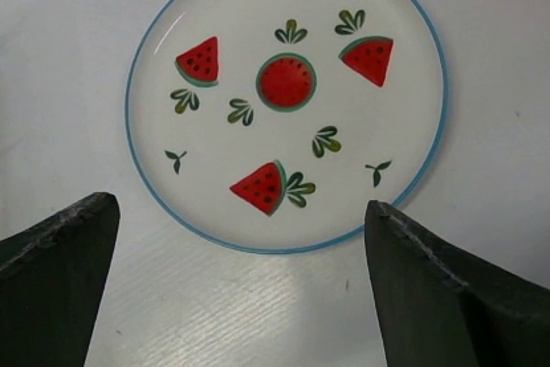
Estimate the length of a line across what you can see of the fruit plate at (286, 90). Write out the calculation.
Actual size: about 20.7 cm
Opposite edges: (126, 100), (445, 100)
Size in the image = 445 - 126 = 319 px
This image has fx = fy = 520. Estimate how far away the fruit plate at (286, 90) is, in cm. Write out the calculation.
Distance = focal length * actual size / size in the image = 520 * 20.7 / 319 = 33.7 cm
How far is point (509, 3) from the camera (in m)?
0.330
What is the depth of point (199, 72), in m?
0.357
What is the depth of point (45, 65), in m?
0.395
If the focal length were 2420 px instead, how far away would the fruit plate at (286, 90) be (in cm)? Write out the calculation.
Distance = focal length * actual size / size in the image = 2420 * 20.7 / 319 = 157.0 cm
